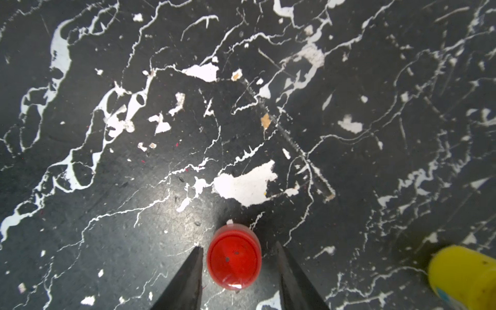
Tell the distance of the fingers tips to the paint jar at column 235, row 249.
=> 0.2 inches
